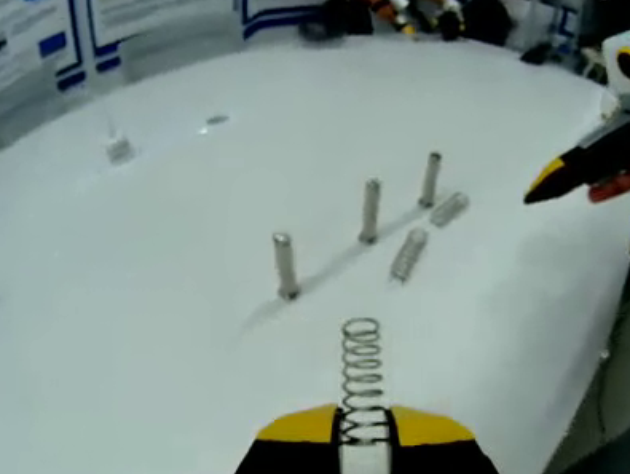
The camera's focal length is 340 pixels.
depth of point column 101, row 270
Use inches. Depth: 11.2 in.
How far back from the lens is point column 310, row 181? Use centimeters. Looks like 37.1 cm.
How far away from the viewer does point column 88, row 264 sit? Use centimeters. The camera is 29.1 cm from point column 88, row 264.
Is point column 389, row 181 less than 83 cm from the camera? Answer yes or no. Yes
